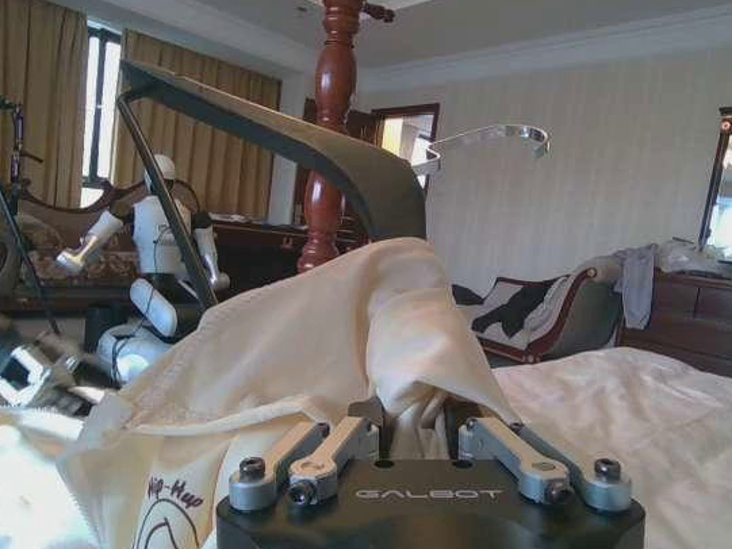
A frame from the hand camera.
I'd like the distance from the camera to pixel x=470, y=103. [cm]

Somewhere near 460.0 centimeters.

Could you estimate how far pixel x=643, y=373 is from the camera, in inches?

Roughly 53.8 inches.

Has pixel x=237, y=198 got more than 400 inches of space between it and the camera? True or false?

false

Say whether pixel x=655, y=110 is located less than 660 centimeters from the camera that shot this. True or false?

true

